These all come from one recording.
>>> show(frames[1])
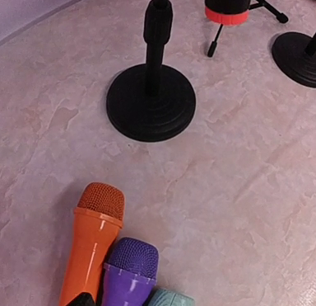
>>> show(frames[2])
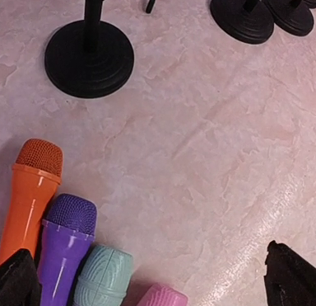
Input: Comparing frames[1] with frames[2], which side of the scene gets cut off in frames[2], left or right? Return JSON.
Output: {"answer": "left"}
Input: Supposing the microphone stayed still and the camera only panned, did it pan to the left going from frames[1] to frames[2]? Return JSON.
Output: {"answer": "no"}
